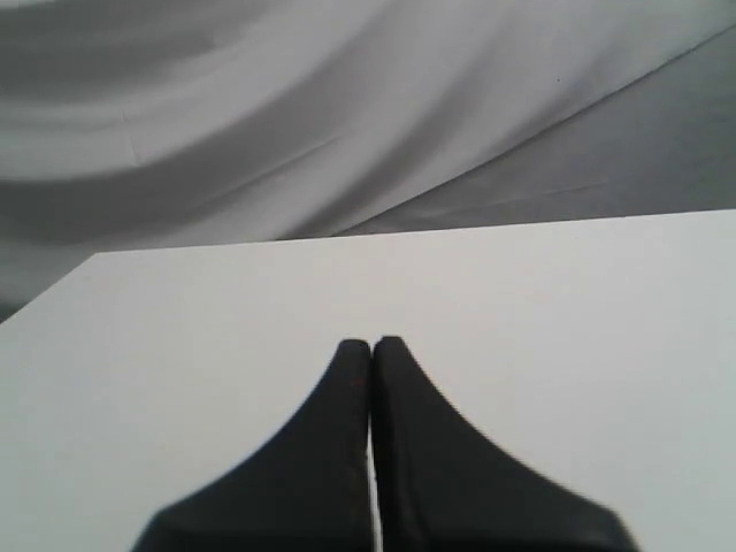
**Question:** Where along the depth axis is the spot at (713, 162), counting from the camera? I need it in centimeters. Roughly is fine.
**Answer:** Close to 119 centimeters.

**Question:** Given the spot at (558, 382) and the spot at (621, 36), return the one farther from the camera.
**Answer:** It's the spot at (621, 36).

**Question:** camera to the spot at (711, 51) distance pls
I need it in centimeters. Roughly is fine.
**Answer:** 110 centimeters from the camera.

